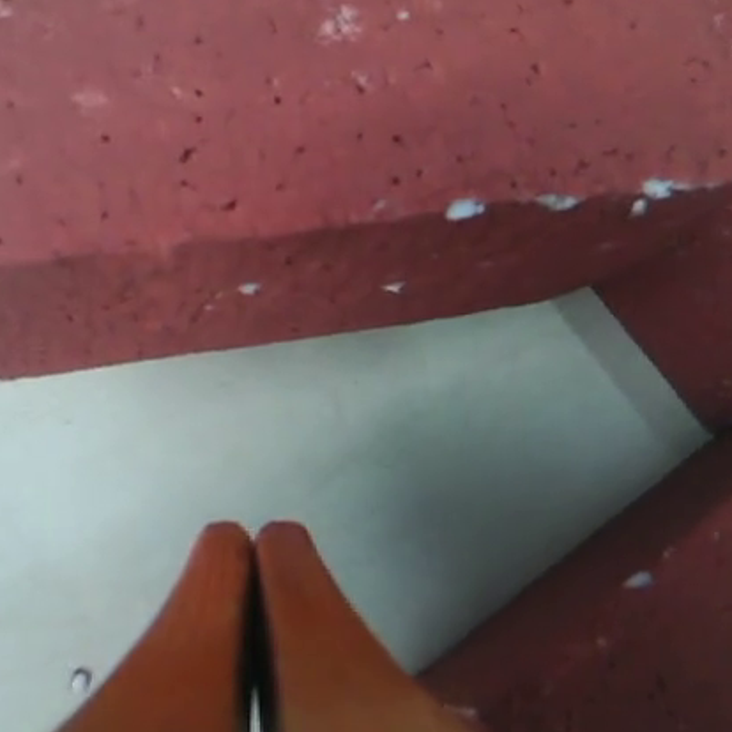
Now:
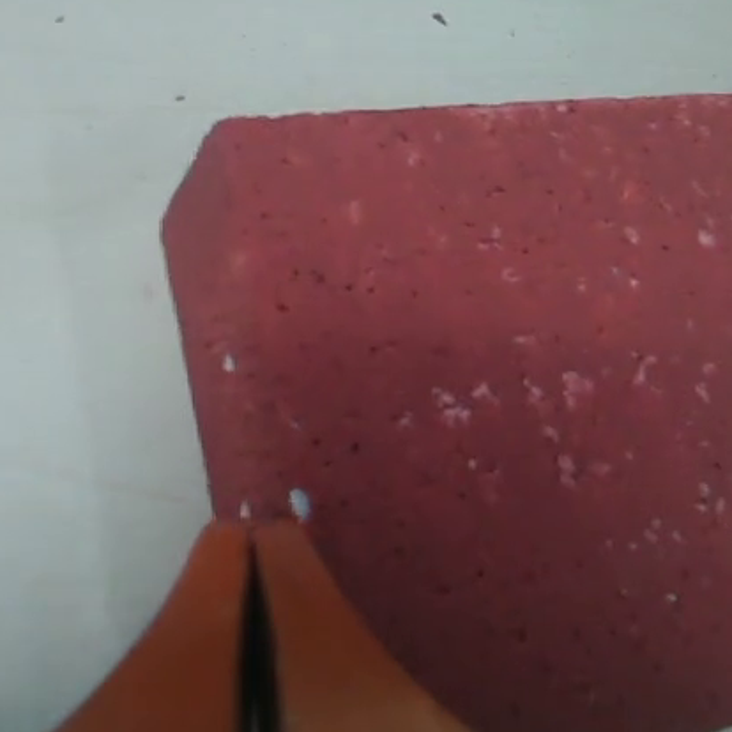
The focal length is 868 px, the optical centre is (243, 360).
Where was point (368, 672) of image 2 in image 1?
on the gripper
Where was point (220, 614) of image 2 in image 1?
on the gripper
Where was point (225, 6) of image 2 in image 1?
out of view
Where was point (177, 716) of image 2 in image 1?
on the gripper
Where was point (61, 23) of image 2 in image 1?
out of view
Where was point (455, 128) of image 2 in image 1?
out of view
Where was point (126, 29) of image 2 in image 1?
out of view
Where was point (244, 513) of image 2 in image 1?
moved
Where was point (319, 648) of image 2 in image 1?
on the gripper
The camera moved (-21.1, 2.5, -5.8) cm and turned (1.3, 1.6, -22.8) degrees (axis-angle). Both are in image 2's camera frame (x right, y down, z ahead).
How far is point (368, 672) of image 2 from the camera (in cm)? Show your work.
In image 1: it moves with the camera, so can't triangulate
Estimated depth ~ 8.0 cm
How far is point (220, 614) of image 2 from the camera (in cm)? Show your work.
In image 1: it moves with the camera, so can't triangulate
Estimated depth ~ 9.0 cm
